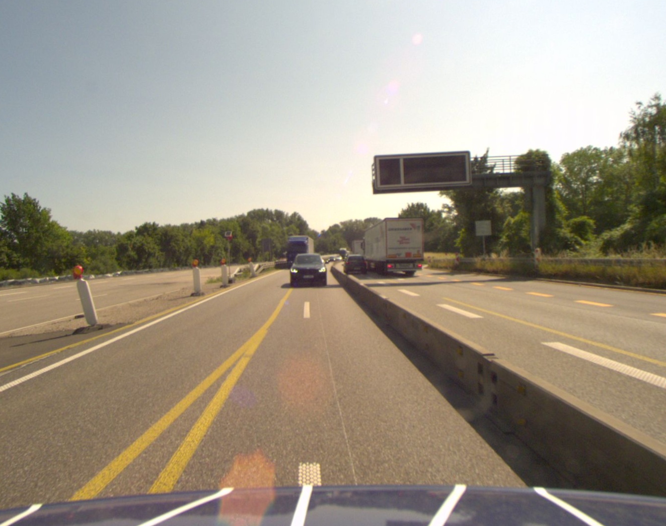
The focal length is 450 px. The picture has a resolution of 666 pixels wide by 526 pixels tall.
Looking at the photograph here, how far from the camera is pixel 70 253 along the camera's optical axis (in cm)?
5516

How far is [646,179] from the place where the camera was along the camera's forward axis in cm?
2811

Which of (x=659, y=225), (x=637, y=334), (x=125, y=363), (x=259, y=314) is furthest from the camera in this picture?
(x=659, y=225)

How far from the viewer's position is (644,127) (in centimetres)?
2606

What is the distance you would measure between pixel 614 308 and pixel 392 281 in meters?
14.4

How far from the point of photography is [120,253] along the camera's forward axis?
66684 mm

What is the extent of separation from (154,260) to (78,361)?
7244 centimetres

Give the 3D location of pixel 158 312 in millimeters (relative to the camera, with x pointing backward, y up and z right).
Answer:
(-14925, -1655, -5942)

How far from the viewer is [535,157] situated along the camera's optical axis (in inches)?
1073

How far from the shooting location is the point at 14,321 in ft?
50.6

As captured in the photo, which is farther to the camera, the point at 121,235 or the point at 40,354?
the point at 121,235

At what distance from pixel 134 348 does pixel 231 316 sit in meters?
4.18

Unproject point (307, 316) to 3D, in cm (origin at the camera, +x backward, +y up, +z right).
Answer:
(-1234, -145, -76)

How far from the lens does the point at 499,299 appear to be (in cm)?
1556

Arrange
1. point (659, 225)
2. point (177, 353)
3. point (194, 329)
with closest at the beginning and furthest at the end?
point (177, 353) < point (194, 329) < point (659, 225)

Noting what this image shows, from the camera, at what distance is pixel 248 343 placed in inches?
345

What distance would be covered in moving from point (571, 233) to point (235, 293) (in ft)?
79.3

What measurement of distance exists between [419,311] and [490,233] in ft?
68.0

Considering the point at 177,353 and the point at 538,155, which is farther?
the point at 538,155

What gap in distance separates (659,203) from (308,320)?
21725 mm

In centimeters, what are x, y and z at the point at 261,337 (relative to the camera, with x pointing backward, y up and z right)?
(-929, -154, -152)

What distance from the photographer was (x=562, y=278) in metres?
21.6

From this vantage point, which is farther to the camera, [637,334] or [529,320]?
[529,320]
